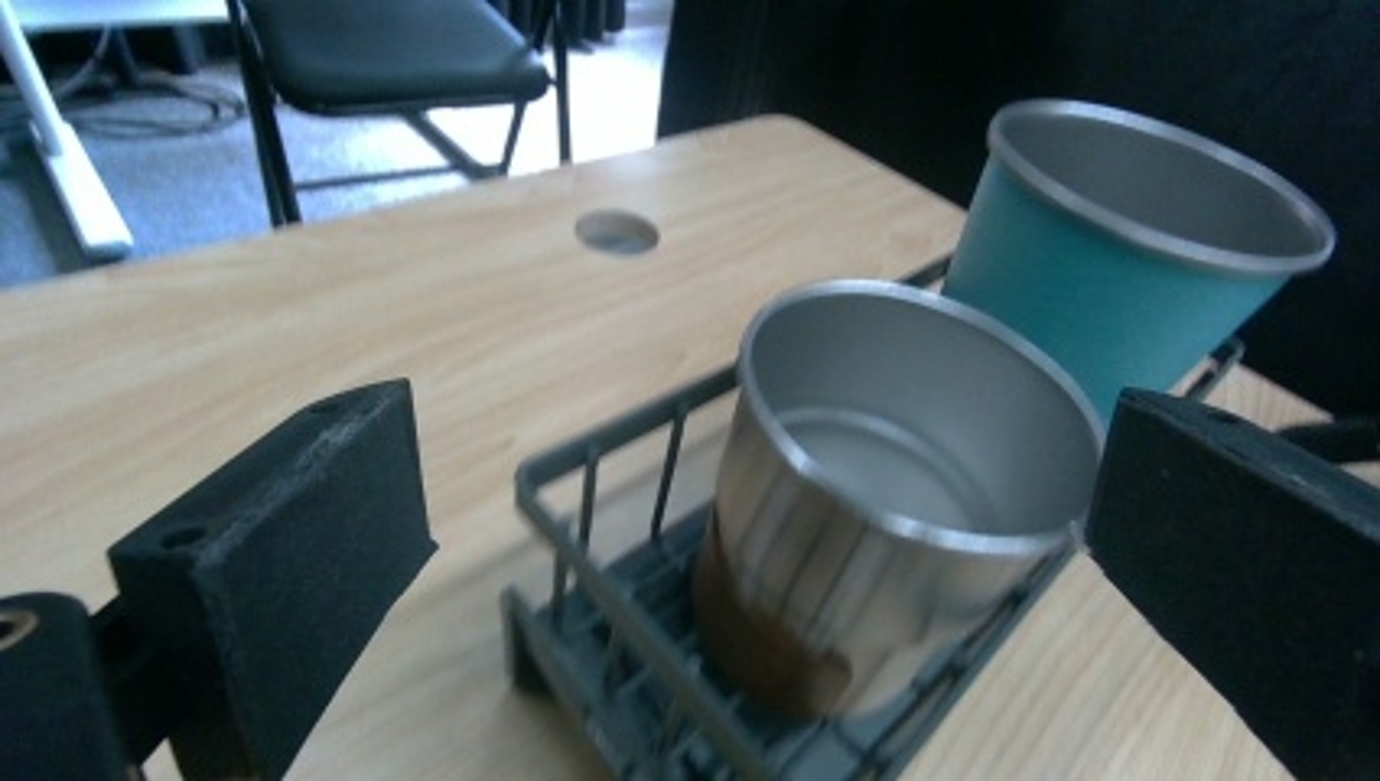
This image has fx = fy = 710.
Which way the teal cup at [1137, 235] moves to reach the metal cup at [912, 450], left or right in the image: left.
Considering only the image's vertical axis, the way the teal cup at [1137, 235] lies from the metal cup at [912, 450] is up.
